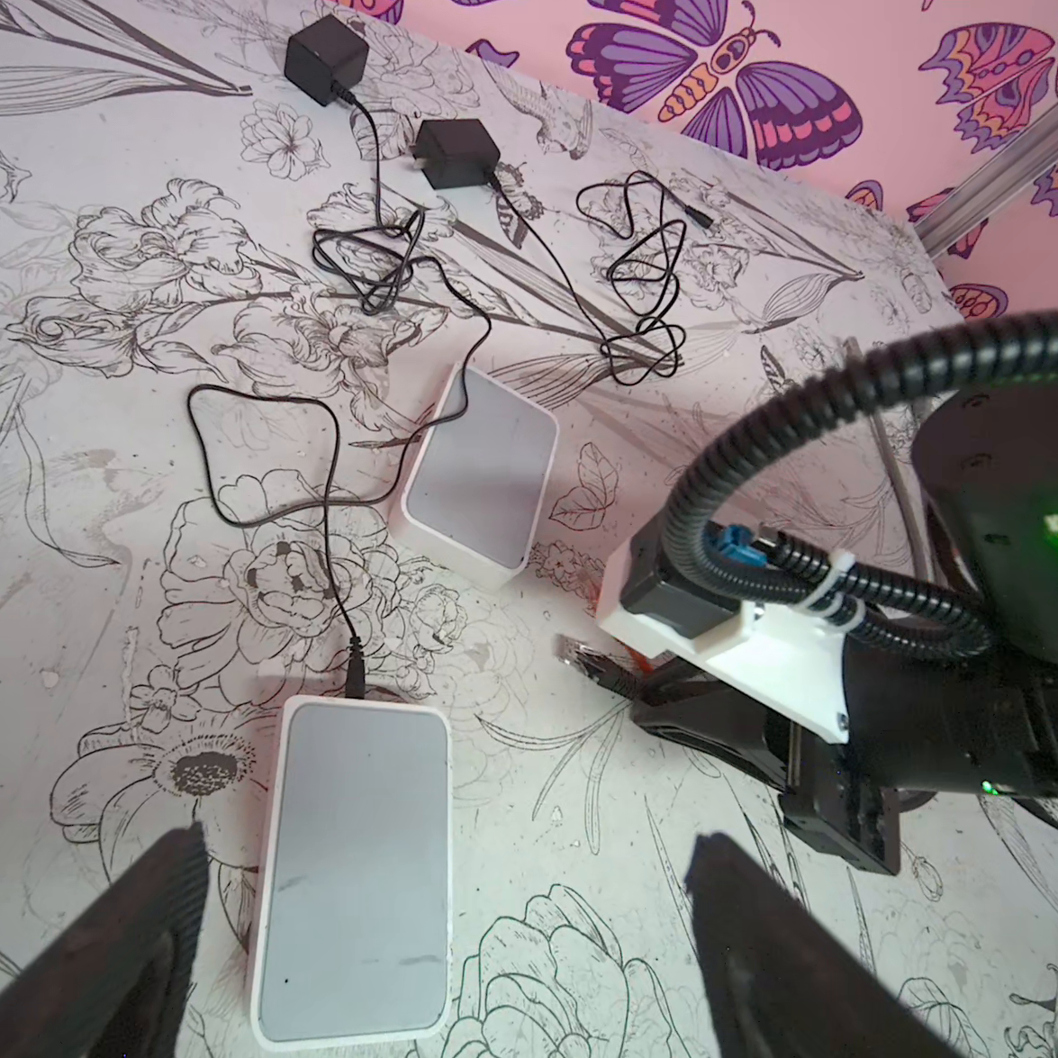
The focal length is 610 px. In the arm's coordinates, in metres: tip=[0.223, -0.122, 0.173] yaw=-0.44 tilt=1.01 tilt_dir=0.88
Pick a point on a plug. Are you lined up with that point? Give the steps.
Plug: at (454, 149)
Going straight down, the gripper lands at: (287, 877)
Gap right in the image ≈ 0.061 m
Gap up in the image ≈ 0.399 m
Image right, in the arm's axes = (cos(yaw), sin(yaw)) = (cos(-0.44), sin(-0.44)) = (0.905, -0.426)
Image up, in the arm's axes = (-sin(yaw), cos(yaw)) = (0.426, 0.905)
Move = gap right · image right + gap up · image up = 0.061 · (0.905, -0.426) + 0.399 · (0.426, 0.905) = (0.225, 0.335) m
Goal = tip + move = (0.223, -0.122) + (0.225, 0.335) = (0.448, 0.213) m
Length of the move = √(0.225² + 0.335²) = 0.404 m
Lined up (within 0.02 m)? 0.404 ≥ 0.02, so no
